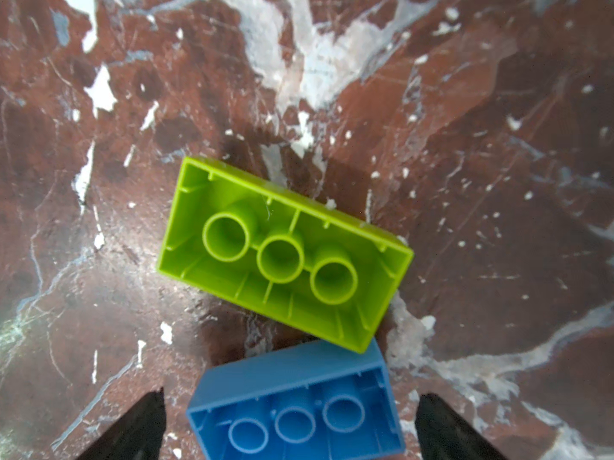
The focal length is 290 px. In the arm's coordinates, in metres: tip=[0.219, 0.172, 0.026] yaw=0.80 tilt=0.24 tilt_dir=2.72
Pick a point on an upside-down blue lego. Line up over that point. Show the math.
Upside-down blue lego: pixel (295, 415)
Spot straight below the gripper: (283, 406)
Gap right in the picture ≈ 0.004 m
Gap up in the picture ≈ -0.006 m
Picture right, in the arm's axes = (cos(yaw), sin(yaw)) = (cos(0.80), sin(0.80)) = (0.697, 0.717)
Picture up, in the arm's axes = (-sin(yaw), cos(yaw)) = (-0.717, 0.697)
Move = gap right × picture right + gap up × picture up = 0.004 × (0.697, 0.717) + (-0.006) × (-0.717, 0.697) = (0.007, -0.001) m
Goal = tip + move = (0.219, 0.172) + (0.007, -0.001) = (0.226, 0.171) m
Distance to move = √(0.007² + (-0.001)²) = 0.007 m
Lined up before the move (within 0.02 m)? 0.007 < 0.02, so yes
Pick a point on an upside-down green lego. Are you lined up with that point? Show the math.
Upside-down green lego: pixel (285, 253)
Spot straight below the gripper: (283, 406)
Gap right in the picture ≈ 0.001 m
Gap up in the picture ≈ 0.047 m
Picture right, in the arm's axes = (cos(yaw), sin(yaw)) = (cos(0.80), sin(0.80)) = (0.697, 0.717)
Picture up, in the arm's axes = (-sin(yaw), cos(yaw)) = (-0.717, 0.697)
Move = gap right × picture right + gap up × picture up = 0.001 × (0.697, 0.717) + 0.047 × (-0.717, 0.697) = (-0.033, 0.033) m
Goal = tip + move = (0.219, 0.172) + (-0.033, 0.033) = (0.186, 0.205) m
Distance to move = √((-0.033)² + 0.033²) = 0.047 m
Lined up (within 0.02 m)? 0.047 ≥ 0.02, so no
